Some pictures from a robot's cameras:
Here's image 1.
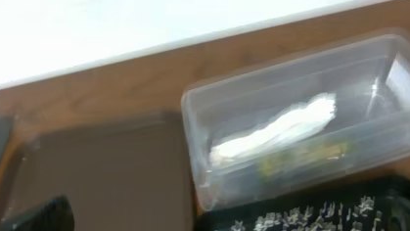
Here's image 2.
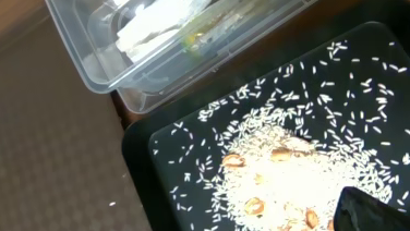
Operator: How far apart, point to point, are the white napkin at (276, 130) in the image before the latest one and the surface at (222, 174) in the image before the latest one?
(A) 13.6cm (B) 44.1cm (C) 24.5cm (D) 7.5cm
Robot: (A) 13.6cm
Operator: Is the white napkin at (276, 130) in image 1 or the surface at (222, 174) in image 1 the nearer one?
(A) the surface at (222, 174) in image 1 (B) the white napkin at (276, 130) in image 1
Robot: (A) the surface at (222, 174) in image 1
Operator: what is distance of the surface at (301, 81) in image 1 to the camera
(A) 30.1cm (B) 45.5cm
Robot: (B) 45.5cm
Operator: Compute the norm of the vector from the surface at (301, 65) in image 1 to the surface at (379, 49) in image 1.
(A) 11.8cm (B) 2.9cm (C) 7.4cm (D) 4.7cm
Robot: (A) 11.8cm
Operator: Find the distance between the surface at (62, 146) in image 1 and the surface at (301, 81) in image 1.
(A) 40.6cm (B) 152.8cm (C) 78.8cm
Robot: (A) 40.6cm
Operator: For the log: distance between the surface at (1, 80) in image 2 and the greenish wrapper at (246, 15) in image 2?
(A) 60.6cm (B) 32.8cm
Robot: (B) 32.8cm
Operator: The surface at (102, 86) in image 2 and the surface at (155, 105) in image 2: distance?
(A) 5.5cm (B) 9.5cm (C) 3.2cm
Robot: (B) 9.5cm
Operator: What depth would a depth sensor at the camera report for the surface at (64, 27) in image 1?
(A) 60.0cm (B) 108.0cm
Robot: (A) 60.0cm
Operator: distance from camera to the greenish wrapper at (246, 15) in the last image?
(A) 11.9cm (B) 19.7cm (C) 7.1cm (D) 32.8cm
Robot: (D) 32.8cm
